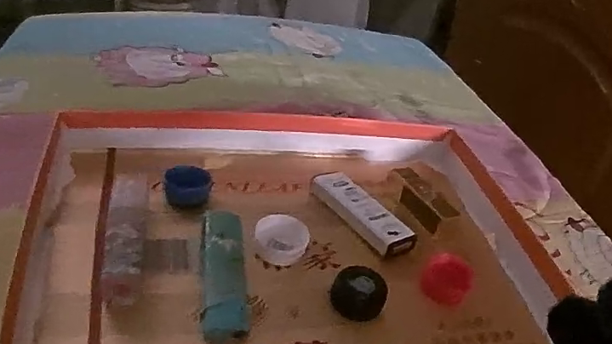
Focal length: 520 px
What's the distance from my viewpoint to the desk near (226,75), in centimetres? approx. 47.7 centimetres
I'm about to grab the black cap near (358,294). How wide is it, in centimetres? approx. 3.1 centimetres
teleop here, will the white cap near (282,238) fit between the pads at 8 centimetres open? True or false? true
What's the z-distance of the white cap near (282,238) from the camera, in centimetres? approx. 28.9 centimetres
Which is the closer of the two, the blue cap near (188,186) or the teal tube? the teal tube
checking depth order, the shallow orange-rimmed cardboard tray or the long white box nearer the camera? the shallow orange-rimmed cardboard tray
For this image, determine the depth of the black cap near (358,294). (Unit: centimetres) approx. 26.9 centimetres
